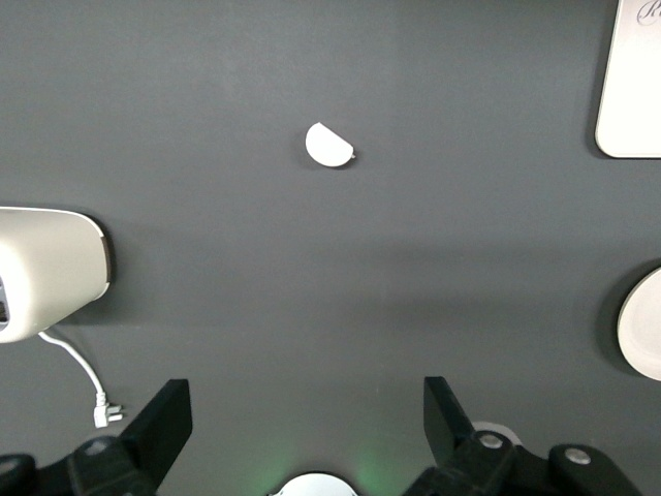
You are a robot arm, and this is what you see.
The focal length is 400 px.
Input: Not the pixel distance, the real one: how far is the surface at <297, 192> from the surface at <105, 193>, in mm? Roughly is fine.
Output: ~275 mm.
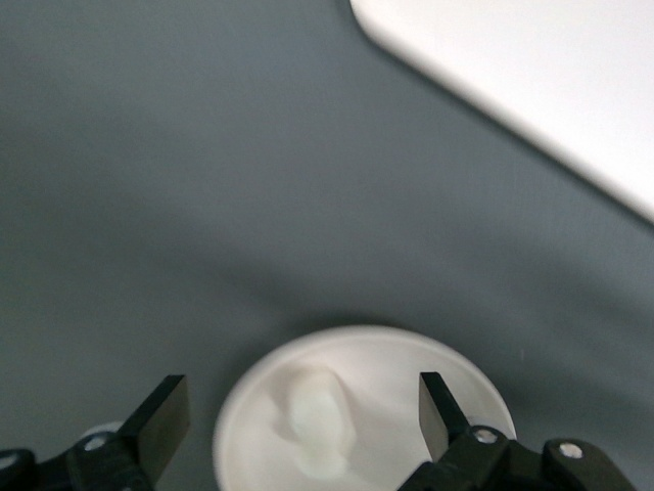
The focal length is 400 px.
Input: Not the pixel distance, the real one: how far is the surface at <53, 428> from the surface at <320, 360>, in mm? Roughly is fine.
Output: ~217 mm.
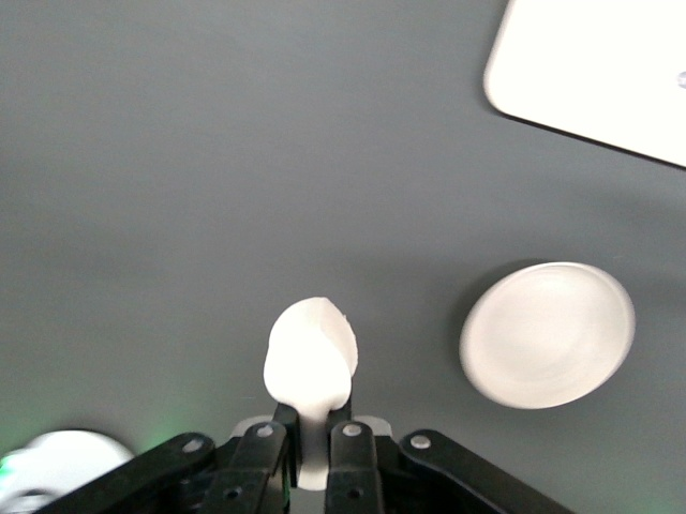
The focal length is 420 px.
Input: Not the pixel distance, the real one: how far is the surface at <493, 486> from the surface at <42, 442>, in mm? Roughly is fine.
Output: ~684 mm.
